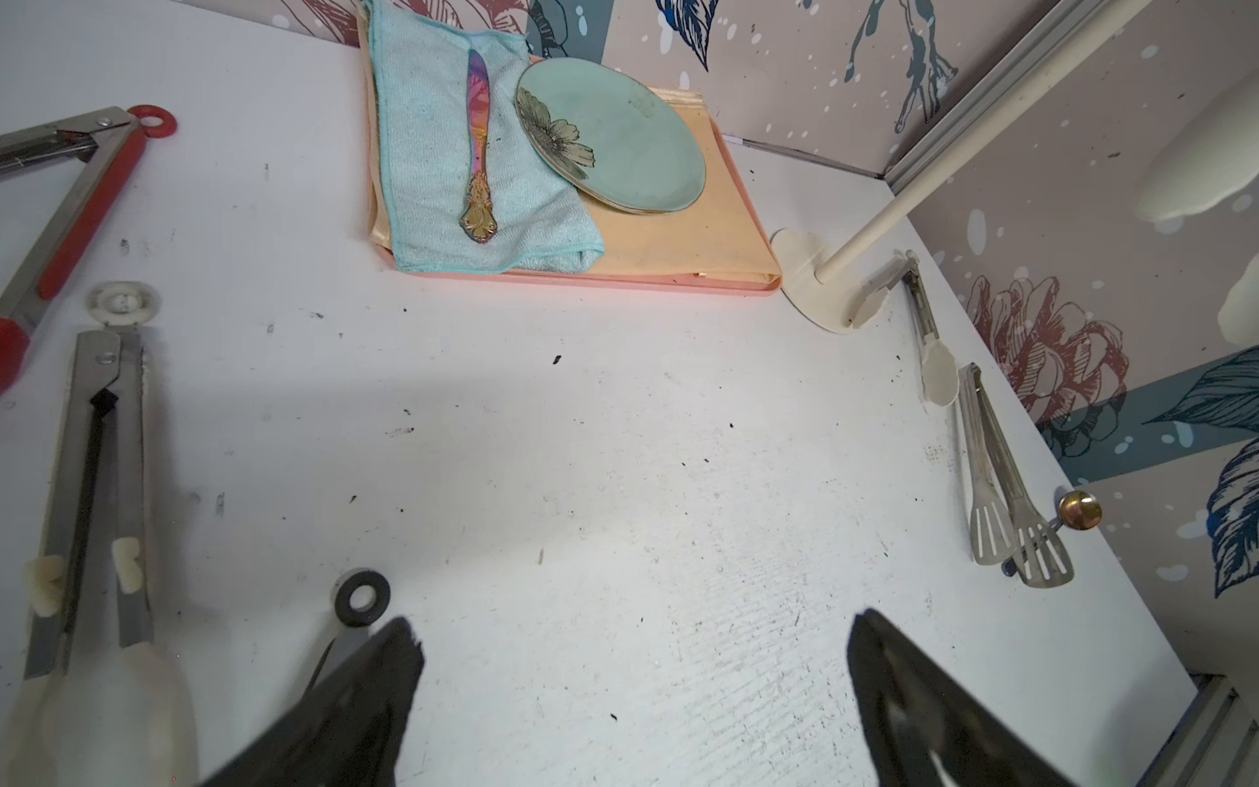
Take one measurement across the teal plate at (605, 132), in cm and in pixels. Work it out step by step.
Real size ≈ 19.7 cm
Edges: (521, 77), (699, 195)
Size in the image = √((699 - 521)² + (195 - 77)²) = 214 px
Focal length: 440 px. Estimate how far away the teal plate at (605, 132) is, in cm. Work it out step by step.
Depth = focal length · real size / size in the image = 440 · 19.7 / 214 = 40.5 cm
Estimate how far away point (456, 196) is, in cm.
33.8
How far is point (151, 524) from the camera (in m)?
0.195
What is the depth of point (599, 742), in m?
0.233
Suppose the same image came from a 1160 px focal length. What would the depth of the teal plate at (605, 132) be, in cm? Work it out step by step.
Depth = focal length · real size / size in the image = 1160 · 19.7 / 214 = 106.8 cm
